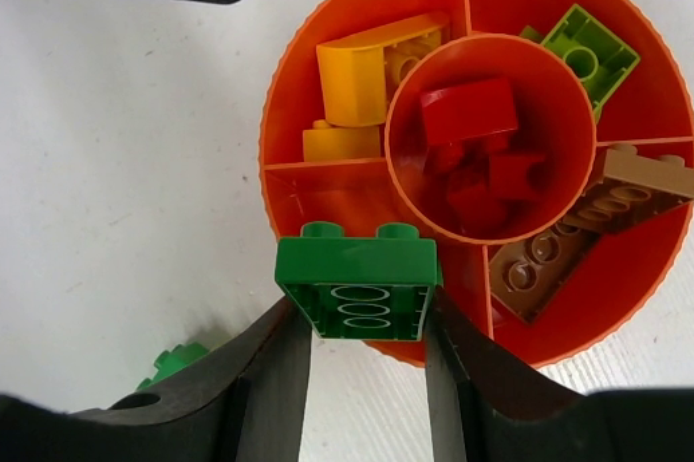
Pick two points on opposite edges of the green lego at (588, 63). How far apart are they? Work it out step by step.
Physical size ~ 3.1 cm
Edges: (551, 32), (617, 87)
Apparent size = sqrt((617 - 551)**2 + (87 - 32)**2) = 86 px
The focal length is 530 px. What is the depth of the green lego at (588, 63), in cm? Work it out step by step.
Distance from the camera = focal length * physical size / apparent size = 530 * 3.1 / 86 = 19.1 cm
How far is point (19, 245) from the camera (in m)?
0.277
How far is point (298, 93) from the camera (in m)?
0.199
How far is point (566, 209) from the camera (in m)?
0.152
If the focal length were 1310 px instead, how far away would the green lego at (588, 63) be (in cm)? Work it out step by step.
Distance from the camera = focal length * physical size / apparent size = 1310 * 3.1 / 86 = 47.2 cm
